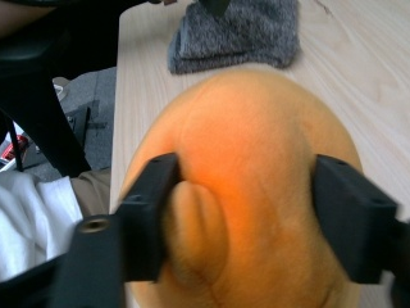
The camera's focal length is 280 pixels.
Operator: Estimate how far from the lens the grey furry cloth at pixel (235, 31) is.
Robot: 0.282 m.
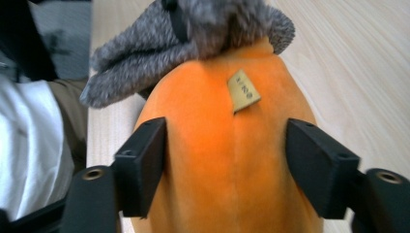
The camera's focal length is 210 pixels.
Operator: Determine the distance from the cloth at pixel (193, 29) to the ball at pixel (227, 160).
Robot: 0.064 m.
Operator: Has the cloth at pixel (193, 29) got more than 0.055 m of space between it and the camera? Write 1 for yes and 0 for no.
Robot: 1
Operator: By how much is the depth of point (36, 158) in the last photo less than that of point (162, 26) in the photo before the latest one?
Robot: 0.145 m.
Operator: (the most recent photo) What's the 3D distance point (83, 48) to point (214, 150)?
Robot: 1.392 m.
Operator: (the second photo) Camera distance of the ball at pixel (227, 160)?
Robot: 0.081 m.
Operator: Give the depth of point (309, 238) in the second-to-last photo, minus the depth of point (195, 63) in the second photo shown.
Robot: -0.030 m.
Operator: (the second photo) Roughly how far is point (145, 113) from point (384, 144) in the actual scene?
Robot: 0.220 m.
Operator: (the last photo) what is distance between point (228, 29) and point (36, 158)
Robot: 0.278 m.
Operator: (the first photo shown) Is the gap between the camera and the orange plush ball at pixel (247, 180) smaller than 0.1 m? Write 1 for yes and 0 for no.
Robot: 1
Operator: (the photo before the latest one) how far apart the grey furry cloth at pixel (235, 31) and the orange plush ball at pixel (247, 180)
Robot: 0.238 m.
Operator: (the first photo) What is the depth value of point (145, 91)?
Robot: 0.312 m.
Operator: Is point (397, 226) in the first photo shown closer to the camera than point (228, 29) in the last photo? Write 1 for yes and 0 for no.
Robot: 1
